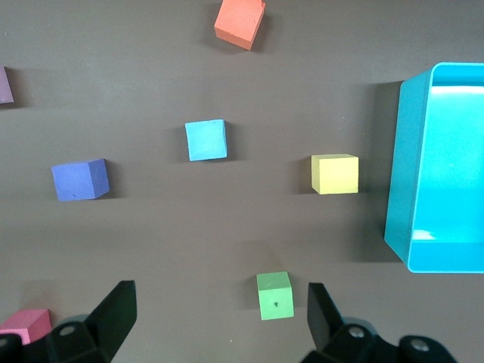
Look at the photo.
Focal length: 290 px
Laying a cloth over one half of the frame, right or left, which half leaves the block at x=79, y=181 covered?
left
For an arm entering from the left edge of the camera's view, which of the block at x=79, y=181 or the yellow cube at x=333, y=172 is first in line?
the block
